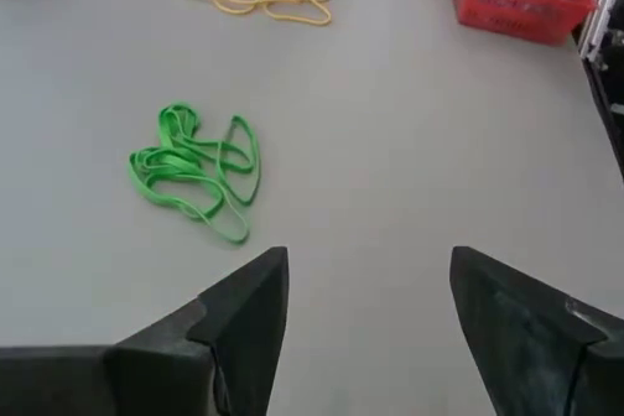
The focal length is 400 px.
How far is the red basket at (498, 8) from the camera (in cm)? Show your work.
Real size ~ 14.5 cm
Edges: (456, 7), (594, 7)
Size in the image = 594 - 456 = 138 px
Distance from the camera = focal length * real size / size in the image = 400 * 14.5 / 138 = 42.0 cm
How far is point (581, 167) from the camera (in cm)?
35.7
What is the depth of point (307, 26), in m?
0.403
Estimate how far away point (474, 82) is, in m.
0.403
